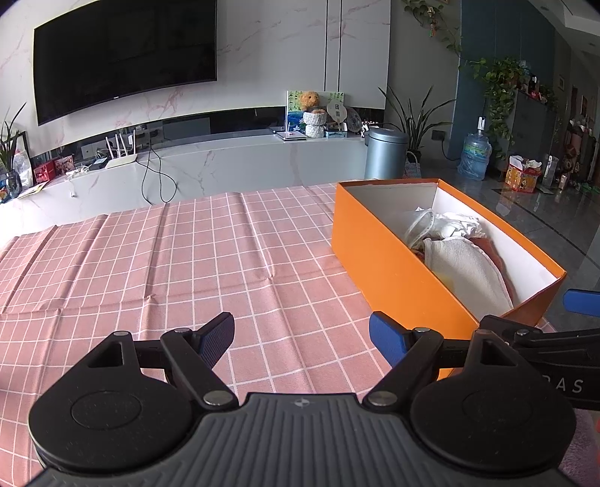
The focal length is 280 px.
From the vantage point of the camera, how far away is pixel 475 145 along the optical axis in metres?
1.97

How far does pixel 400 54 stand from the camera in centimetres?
159.5

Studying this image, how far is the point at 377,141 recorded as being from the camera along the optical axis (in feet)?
4.86

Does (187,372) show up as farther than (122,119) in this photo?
No

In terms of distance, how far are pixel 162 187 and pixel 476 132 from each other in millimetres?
2670

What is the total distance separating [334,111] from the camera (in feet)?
5.37

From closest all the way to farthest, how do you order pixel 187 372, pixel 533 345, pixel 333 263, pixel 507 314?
pixel 187 372
pixel 533 345
pixel 507 314
pixel 333 263

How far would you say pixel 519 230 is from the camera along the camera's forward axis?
1.39 m

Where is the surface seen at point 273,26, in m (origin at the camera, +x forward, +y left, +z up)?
(1.283, 0.168, 1.352)

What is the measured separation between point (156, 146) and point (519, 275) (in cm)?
179.3

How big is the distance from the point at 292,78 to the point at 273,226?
4.697 feet

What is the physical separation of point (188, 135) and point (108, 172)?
548mm

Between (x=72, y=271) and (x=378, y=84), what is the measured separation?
79.34 inches

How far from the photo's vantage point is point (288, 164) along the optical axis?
1587mm

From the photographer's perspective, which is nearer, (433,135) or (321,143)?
(321,143)

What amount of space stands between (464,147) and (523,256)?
91.50 inches

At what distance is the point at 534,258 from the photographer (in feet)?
0.93

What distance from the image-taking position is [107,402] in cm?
4.9

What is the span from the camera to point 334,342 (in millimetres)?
310

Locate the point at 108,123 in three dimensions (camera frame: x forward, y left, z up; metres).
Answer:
(1.293, 1.193, 0.780)

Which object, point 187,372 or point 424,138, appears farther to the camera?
point 424,138

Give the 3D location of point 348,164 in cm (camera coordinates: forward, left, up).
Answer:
(170.2, -29.3, 54.3)

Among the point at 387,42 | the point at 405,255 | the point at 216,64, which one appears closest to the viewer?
the point at 405,255
